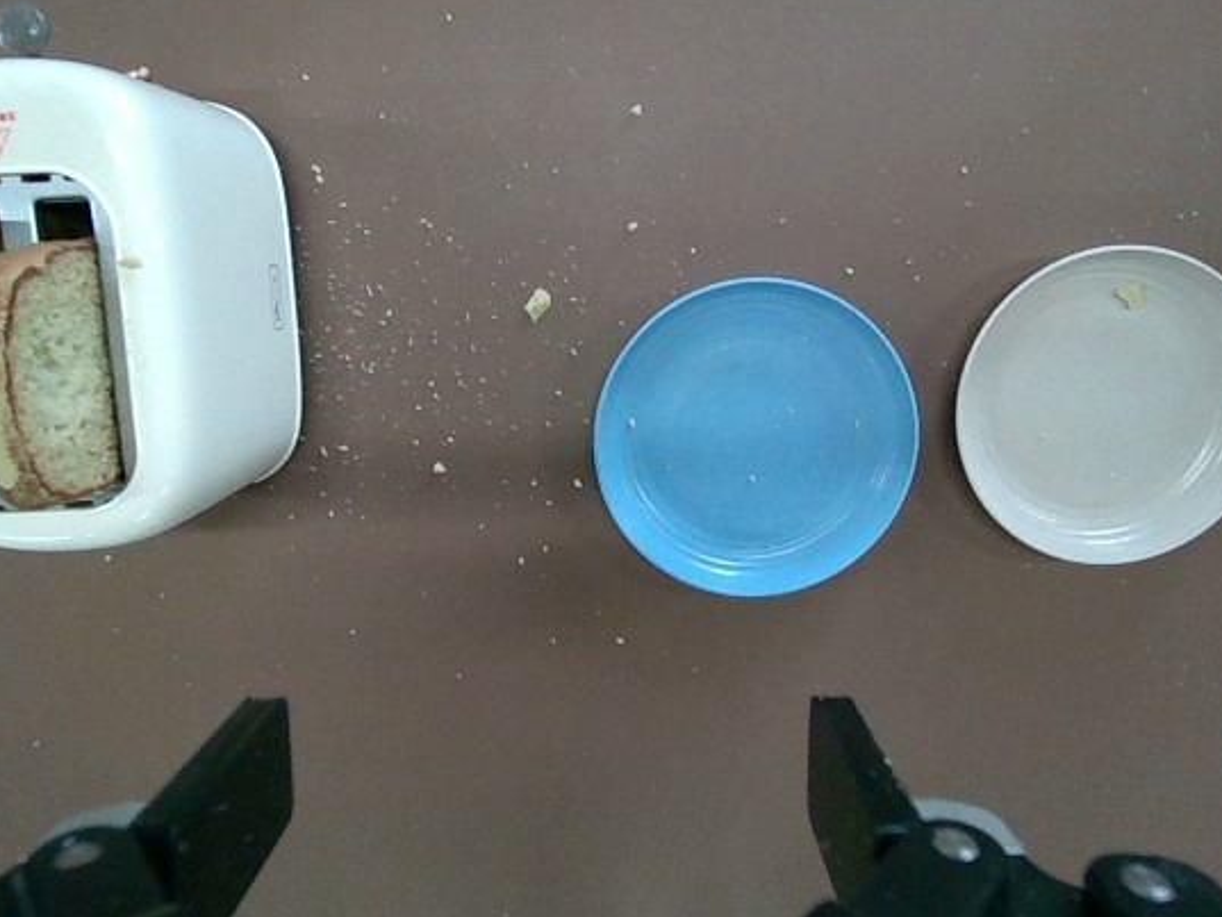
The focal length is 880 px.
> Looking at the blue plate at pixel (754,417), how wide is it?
19.8 centimetres
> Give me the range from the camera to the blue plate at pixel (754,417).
55.2 centimetres
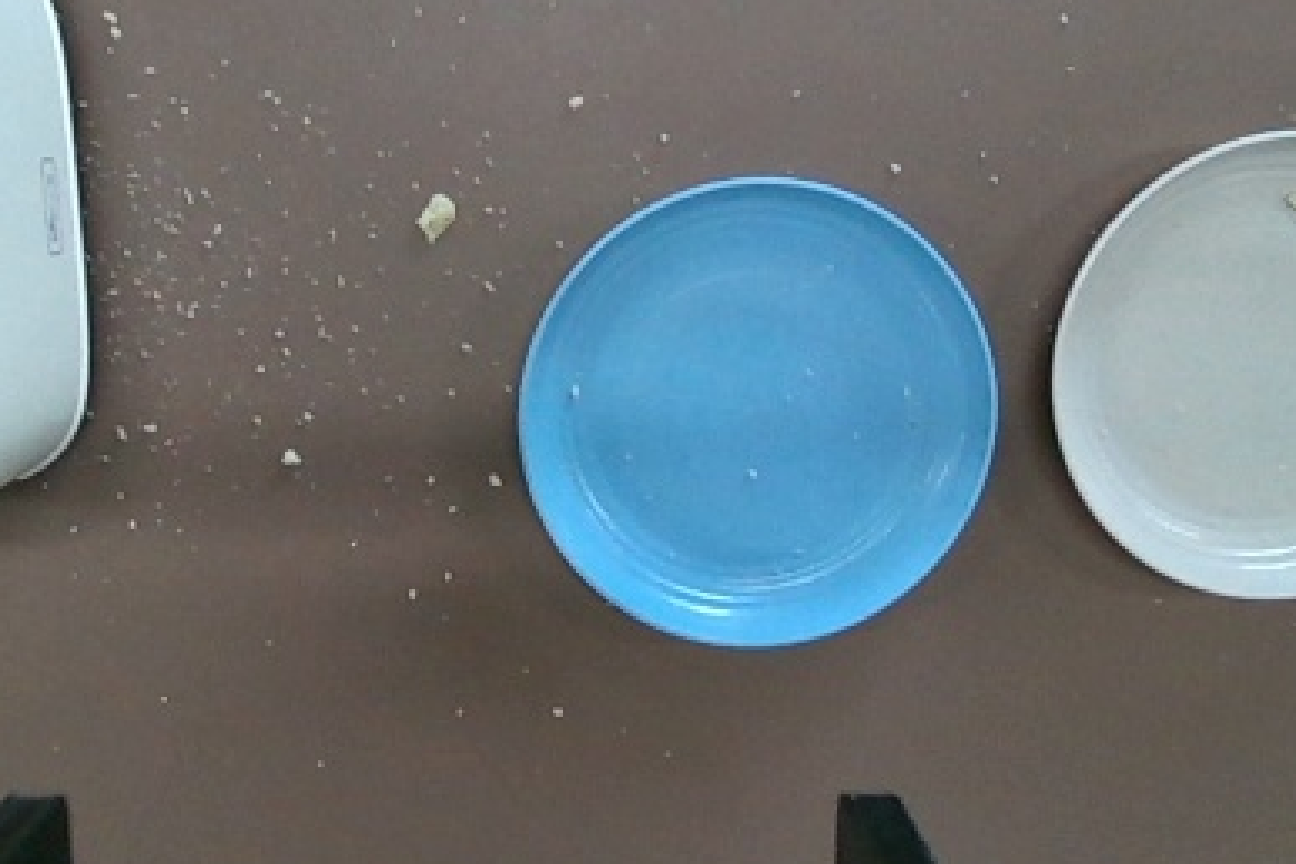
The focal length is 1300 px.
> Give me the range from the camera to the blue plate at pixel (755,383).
55.3 centimetres
